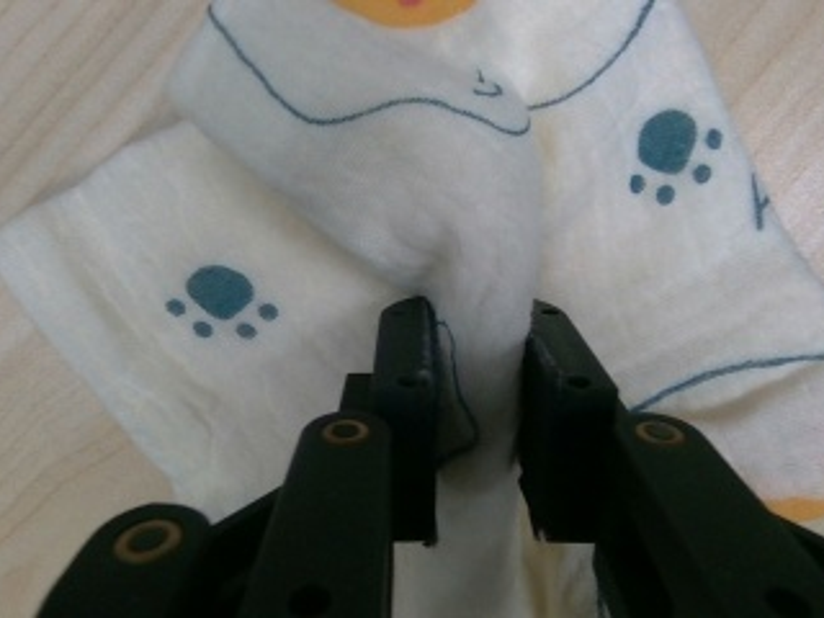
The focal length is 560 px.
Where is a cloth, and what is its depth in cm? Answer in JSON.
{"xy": [469, 153], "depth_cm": 8.8}
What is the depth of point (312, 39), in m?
0.088
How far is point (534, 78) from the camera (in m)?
0.089
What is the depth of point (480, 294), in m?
0.089
